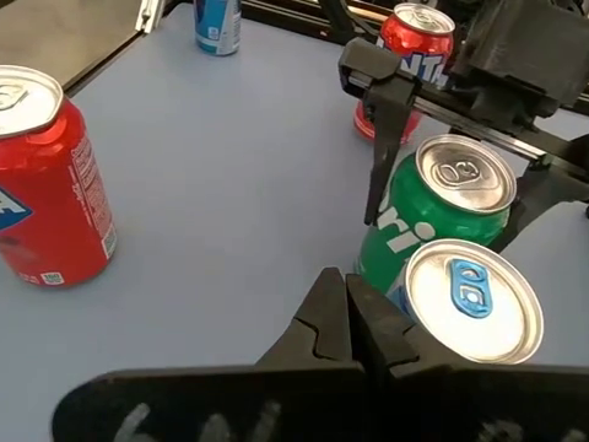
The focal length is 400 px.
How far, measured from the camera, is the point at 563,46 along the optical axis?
0.555 feet

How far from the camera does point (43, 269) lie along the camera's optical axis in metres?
0.239

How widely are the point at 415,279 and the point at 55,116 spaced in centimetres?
17.5

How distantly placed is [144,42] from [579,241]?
520mm

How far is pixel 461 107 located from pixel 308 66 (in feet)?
1.018

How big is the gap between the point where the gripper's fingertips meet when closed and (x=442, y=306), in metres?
0.048

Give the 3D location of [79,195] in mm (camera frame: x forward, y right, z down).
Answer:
(217, -115, -13)

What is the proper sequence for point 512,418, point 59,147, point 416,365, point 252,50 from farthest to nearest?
point 252,50 > point 59,147 > point 416,365 > point 512,418

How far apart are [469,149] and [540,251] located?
0.191 m

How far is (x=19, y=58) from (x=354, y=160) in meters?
2.149

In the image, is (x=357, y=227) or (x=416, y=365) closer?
(x=416, y=365)

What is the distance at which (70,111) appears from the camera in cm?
20.2

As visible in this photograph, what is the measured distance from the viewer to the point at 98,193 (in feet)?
0.784

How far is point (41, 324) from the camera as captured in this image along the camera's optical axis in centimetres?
24.4

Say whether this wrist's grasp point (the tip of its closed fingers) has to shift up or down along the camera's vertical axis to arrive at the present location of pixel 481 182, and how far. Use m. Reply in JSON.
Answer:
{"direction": "up", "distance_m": 0.039}

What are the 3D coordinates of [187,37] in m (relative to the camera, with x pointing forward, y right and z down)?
(0.504, -0.134, -0.229)

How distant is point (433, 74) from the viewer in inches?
13.71

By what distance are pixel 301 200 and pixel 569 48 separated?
22.0 centimetres

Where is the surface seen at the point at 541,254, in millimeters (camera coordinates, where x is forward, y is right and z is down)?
(349, 223, 30)

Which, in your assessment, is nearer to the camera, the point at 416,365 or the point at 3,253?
the point at 416,365

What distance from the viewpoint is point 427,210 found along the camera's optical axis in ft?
0.662

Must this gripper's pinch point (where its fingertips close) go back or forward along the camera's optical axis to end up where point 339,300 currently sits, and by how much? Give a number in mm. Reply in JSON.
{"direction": "back", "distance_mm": 24}

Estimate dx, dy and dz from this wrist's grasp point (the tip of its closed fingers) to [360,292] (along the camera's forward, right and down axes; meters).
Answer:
(-0.019, 0.000, -0.003)

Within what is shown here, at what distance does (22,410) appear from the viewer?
212mm

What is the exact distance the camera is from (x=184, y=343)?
9.84 inches

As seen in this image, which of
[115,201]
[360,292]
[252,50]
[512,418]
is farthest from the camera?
[252,50]

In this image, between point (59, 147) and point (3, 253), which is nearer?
point (59, 147)
